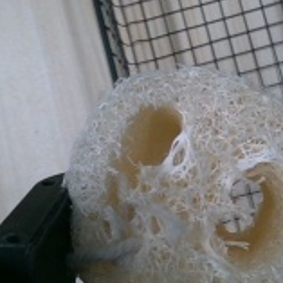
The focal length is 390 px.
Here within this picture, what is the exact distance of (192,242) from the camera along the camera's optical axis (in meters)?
0.07

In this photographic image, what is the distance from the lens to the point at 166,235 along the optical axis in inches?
2.81

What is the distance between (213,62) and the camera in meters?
0.26

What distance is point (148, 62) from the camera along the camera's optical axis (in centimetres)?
26.6

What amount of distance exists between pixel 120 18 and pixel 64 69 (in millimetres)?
51

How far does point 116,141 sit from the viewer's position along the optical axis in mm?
76

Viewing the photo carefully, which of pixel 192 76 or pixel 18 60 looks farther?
pixel 18 60

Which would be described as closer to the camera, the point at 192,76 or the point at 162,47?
the point at 192,76

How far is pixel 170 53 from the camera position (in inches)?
10.40

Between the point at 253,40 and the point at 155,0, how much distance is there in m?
0.07

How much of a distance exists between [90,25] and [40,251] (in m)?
0.23

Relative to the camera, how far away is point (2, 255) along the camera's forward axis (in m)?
0.07

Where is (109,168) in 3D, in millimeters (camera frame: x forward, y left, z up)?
(75, 6, -5)

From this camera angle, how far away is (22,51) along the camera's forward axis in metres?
0.28

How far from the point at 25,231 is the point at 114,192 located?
0.02m

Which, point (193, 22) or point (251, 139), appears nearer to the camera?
point (251, 139)

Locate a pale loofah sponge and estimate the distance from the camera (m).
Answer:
(193, 197), 0.072 m

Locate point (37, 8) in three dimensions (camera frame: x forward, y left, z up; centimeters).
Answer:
(27.7, 7.1, 9.1)
